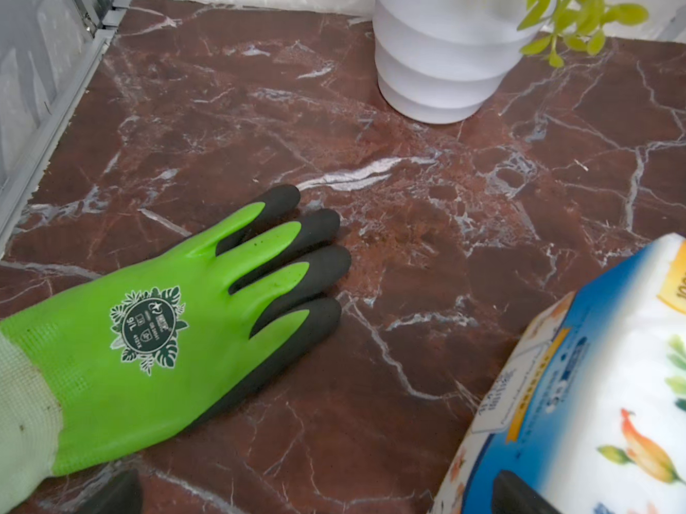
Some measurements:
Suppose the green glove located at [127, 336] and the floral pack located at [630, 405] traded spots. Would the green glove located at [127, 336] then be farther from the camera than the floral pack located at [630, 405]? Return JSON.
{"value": "no"}

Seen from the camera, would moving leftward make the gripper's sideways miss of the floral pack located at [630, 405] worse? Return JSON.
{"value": "yes"}

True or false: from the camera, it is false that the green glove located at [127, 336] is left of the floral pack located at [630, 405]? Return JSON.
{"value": "false"}

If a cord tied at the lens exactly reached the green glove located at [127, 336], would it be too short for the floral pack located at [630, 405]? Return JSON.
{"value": "no"}

